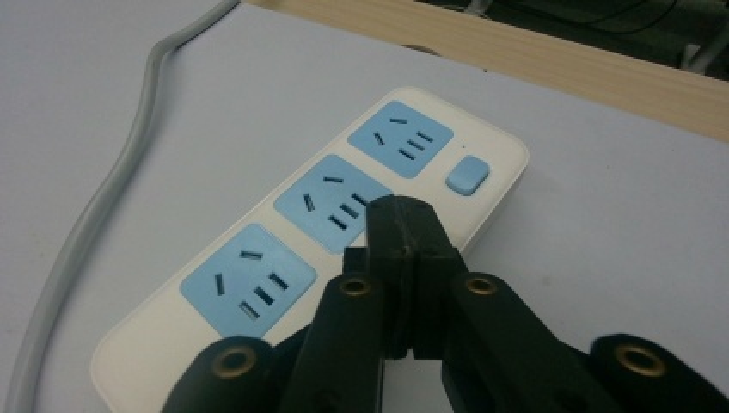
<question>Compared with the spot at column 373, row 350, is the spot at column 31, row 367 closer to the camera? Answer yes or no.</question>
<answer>no</answer>
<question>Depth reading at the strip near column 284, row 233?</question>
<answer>I'd say 134 mm.</answer>
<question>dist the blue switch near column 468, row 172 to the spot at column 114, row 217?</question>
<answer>My estimate is 160 mm.</answer>
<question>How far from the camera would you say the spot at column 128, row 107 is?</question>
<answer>That's 215 mm.</answer>
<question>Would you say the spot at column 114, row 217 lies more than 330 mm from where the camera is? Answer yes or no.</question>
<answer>no</answer>
